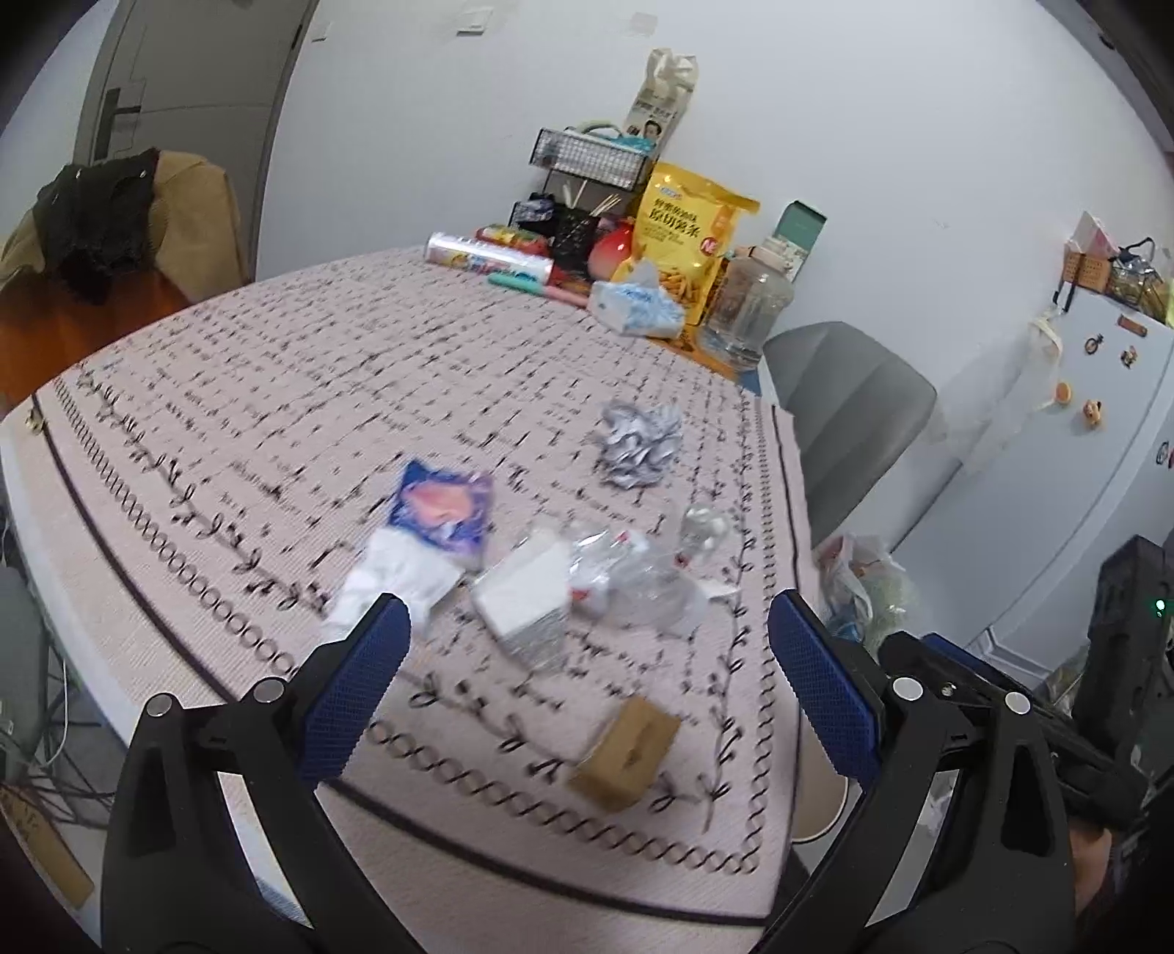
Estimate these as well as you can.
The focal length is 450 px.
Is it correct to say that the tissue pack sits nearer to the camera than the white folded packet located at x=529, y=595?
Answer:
no
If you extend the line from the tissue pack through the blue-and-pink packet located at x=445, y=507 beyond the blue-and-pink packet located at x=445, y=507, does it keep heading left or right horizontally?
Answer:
left
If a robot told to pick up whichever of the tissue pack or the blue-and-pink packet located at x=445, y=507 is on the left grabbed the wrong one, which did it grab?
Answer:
the tissue pack
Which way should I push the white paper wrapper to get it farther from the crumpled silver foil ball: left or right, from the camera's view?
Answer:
left
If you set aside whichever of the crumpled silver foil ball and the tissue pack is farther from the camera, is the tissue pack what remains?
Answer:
no
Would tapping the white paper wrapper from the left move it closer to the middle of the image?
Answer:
yes
